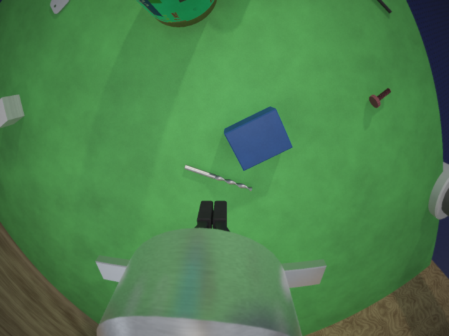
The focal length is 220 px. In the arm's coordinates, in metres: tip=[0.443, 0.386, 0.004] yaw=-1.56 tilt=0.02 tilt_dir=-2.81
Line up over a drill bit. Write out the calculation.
Drill bit: at (215, 177)
Spot straight below the gripper: (216, 179)
Gap right in the image: about -0.001 m
Gap up in the image: about 0.002 m
Image right, in the arm's axes = (cos(yaw), sin(yaw)) = (cos(-1.56), sin(-1.56)) = (0.011, -1.000)
Image up, in the arm's axes = (-sin(yaw), cos(yaw)) = (1.000, 0.011)
Move = gap right * image right + gap up * image up = -0.001 * (0.011, -1.000) + 0.002 * (1.000, 0.011) = (0.002, 0.001) m
New position = tip + move = (0.443, 0.386) + (0.002, 0.001) = (0.445, 0.387) m
Length of the move = sqrt(0.002^2 + 0.001^2) = 0.002 m
Lined up before moving (within 0.02 m)? 0.002 < 0.02, so yes
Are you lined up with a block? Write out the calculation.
Block: at (257, 137)
Spot straight below the gripper: (216, 179)
Gap right in the image: about 0.037 m
Gap up in the image: about 0.047 m
Image right, in the arm's axes = (cos(yaw), sin(yaw)) = (cos(-1.56), sin(-1.56)) = (0.011, -1.000)
Image up, in the arm's axes = (-sin(yaw), cos(yaw)) = (1.000, 0.011)
Move = gap right * image right + gap up * image up = 0.037 * (0.011, -1.000) + 0.047 * (1.000, 0.011) = (0.047, -0.036) m
New position = tip + move = (0.443, 0.386) + (0.047, -0.036) = (0.490, 0.350) m
Length of the move = sqrt(0.047^2 + (-0.036)^2) = 0.059 m
Lined up (within 0.02 m)? 0.059 >= 0.02, so no
